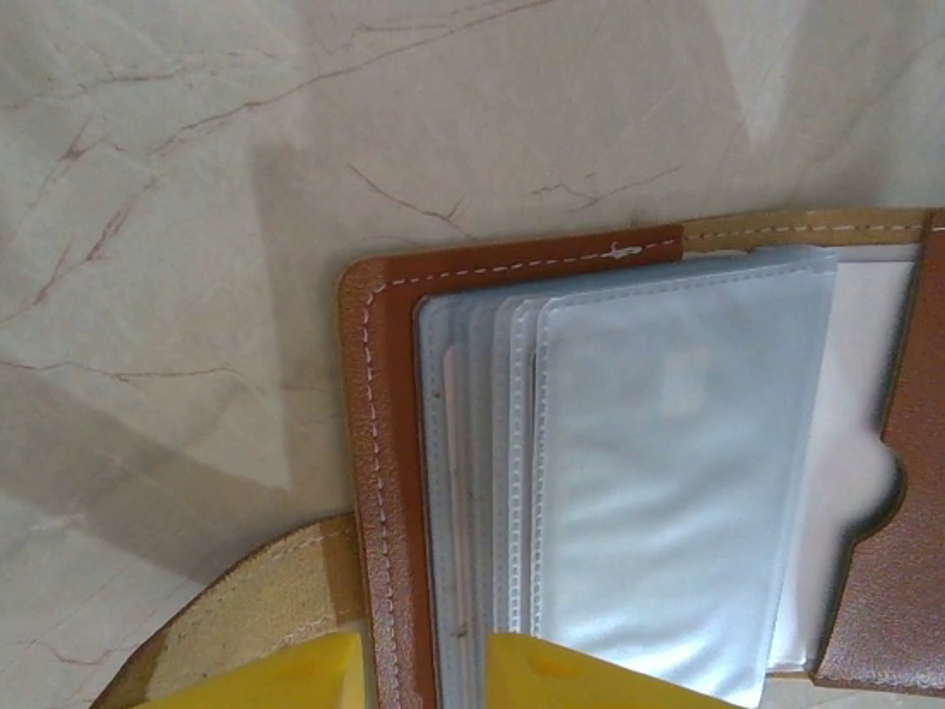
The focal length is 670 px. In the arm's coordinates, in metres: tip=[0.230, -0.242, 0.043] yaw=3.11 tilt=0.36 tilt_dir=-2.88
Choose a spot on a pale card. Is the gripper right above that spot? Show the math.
Pale card: pixel (865, 377)
Going straight down, the gripper lands at: (377, 581)
Error right in the image ~ 0.090 m
Error up in the image ~ 0.029 m
Image right, in the arm's axes = (cos(yaw), sin(yaw)) = (cos(3.11), sin(3.11)) = (-1.000, 0.032)
Image up, in the arm's axes = (-sin(yaw), cos(yaw)) = (-0.032, -1.000)
Move = error right * image right + error up * image up = 0.090 * (-1.000, 0.032) + 0.029 * (-0.032, -1.000) = (-0.091, -0.026) m
New position = tip + move = (0.230, -0.242) + (-0.091, -0.026) = (0.139, -0.268) m
Distance to move = sqrt((-0.091)**2 + (-0.026)**2) = 0.095 m
Lined up (within 0.02 m)? 0.095 >= 0.02, so no
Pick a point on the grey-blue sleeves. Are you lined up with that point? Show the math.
Grey-blue sleeves: pixel (668, 480)
Going straight down, the gripper lands at: (377, 581)
Error right in the image ~ 0.045 m
Error up in the image ~ 0.017 m
Image right, in the arm's axes = (cos(yaw), sin(yaw)) = (cos(3.11), sin(3.11)) = (-1.000, 0.032)
Image up, in the arm's axes = (-sin(yaw), cos(yaw)) = (-0.032, -1.000)
Move = error right * image right + error up * image up = 0.045 * (-1.000, 0.032) + 0.017 * (-0.032, -1.000) = (-0.046, -0.016) m
New position = tip + move = (0.230, -0.242) + (-0.046, -0.016) = (0.184, -0.258) m
Distance to move = sqrt((-0.046)**2 + (-0.016)**2) = 0.049 m
Lined up (within 0.02 m)? 0.049 >= 0.02, so no
